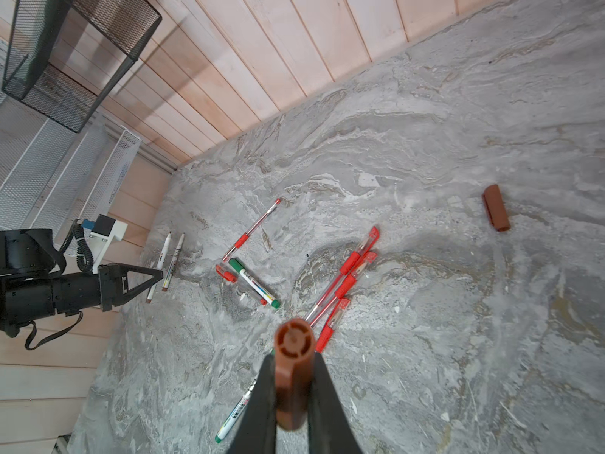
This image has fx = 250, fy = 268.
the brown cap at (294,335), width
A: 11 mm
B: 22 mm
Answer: A
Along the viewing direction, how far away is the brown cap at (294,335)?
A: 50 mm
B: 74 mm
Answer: B
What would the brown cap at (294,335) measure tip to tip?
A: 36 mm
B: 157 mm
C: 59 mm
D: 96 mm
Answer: A
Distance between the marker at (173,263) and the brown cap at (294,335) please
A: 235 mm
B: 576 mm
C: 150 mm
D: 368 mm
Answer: B
